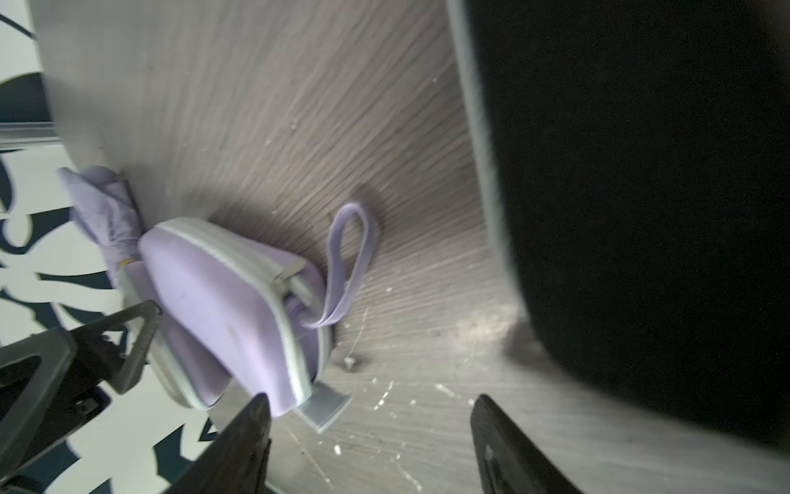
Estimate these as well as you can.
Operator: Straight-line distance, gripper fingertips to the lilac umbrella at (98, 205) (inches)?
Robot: 16.9 in
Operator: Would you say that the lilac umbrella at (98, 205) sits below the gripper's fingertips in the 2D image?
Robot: no
